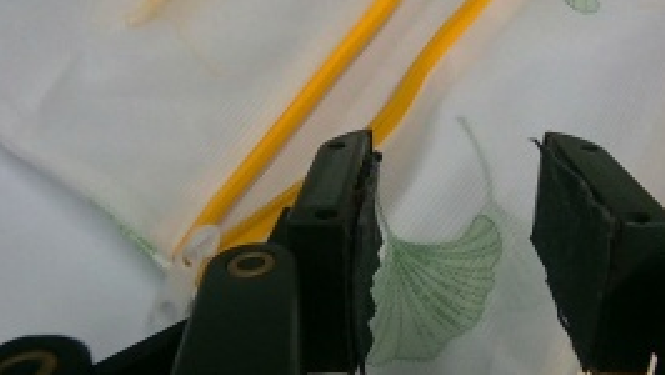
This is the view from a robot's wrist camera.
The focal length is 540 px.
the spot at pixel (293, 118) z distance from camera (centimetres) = 17.0
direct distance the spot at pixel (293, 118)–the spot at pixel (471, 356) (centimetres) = 8.6
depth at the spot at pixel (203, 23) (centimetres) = 18.8
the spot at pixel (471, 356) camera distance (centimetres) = 13.7
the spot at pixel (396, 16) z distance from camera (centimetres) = 18.4
